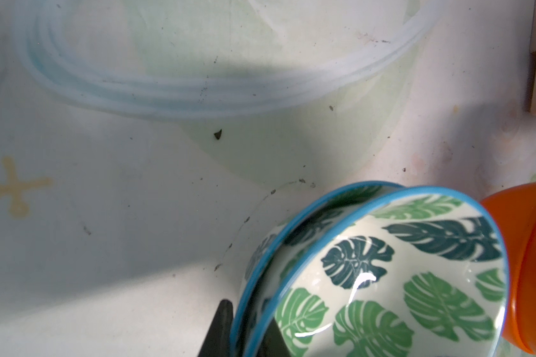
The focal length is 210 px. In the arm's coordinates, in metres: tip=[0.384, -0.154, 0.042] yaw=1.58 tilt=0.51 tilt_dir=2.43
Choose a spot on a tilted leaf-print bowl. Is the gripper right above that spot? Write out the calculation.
Tilted leaf-print bowl: pixel (392, 273)
Where the gripper would land: (227, 266)
Offset right in the image ≈ 0.085 m
Offset up in the image ≈ -0.003 m
Image right, in the arm's axes = (cos(yaw), sin(yaw)) = (cos(1.58), sin(1.58)) = (-0.009, 1.000)
Image up, in the arm's axes = (-sin(yaw), cos(yaw)) = (-1.000, -0.009)
Move = offset right · image right + offset up · image up = 0.085 · (-0.009, 1.000) + (-0.003) · (-1.000, -0.009) = (0.002, 0.085) m
Goal = tip + move = (0.384, -0.154) + (0.002, 0.085) = (0.386, -0.069) m
Length of the move = √(0.002² + 0.085²) = 0.085 m
Lined up (within 0.02 m)? 0.085 ≥ 0.02, so no
